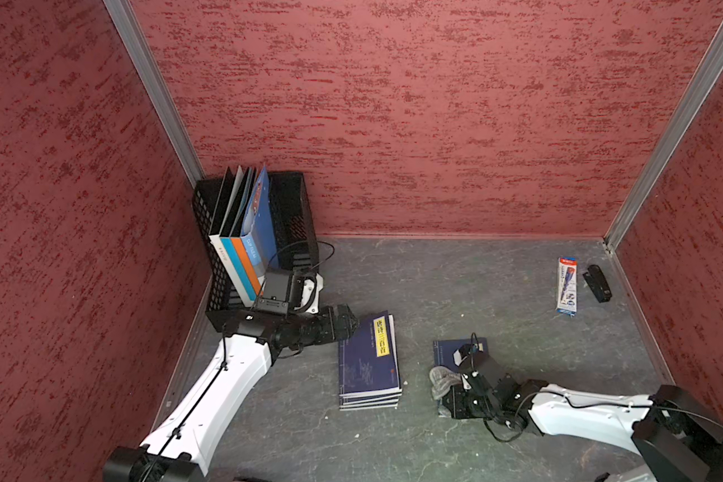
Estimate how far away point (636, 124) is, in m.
0.981
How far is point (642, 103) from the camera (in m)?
0.942
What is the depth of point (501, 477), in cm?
81.5
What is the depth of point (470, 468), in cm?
82.6
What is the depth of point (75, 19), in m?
0.696
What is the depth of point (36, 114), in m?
0.621
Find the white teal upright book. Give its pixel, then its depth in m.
(221, 237), 0.805 m
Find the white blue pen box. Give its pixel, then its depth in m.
(566, 265), 1.155 m
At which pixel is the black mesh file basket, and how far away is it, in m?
(298, 237), 1.158 m
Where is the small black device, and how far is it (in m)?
(594, 277), 1.097 m
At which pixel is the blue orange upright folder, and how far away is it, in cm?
(260, 232), 83.6 cm
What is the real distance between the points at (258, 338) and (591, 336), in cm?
82.9
